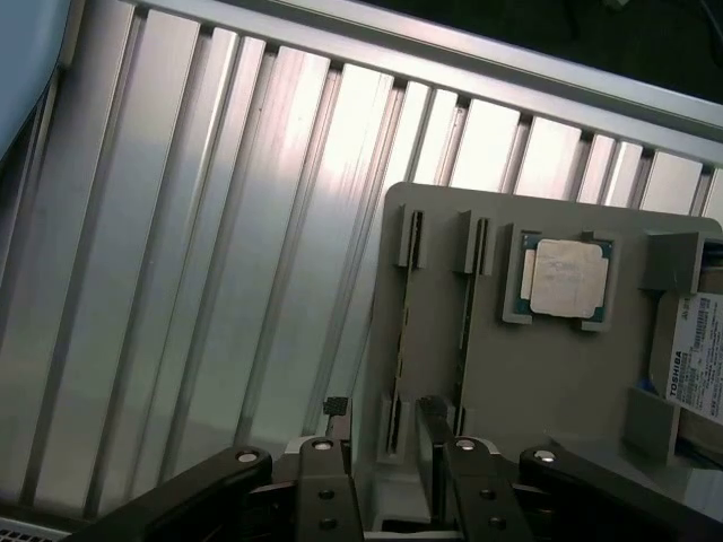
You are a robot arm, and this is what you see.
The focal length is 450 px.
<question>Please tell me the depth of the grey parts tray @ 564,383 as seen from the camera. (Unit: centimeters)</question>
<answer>Its depth is about 26.8 cm.</answer>
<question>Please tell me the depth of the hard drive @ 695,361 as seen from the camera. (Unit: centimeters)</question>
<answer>Its depth is about 22.9 cm.</answer>
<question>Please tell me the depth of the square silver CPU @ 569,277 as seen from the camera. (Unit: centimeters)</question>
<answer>Its depth is about 25.3 cm.</answer>
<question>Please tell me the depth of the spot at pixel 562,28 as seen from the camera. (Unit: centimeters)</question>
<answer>Its depth is about 109.8 cm.</answer>
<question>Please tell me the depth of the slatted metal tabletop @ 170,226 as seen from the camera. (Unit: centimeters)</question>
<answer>Its depth is about 26.5 cm.</answer>
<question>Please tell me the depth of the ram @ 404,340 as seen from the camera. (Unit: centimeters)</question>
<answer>Its depth is about 26.4 cm.</answer>
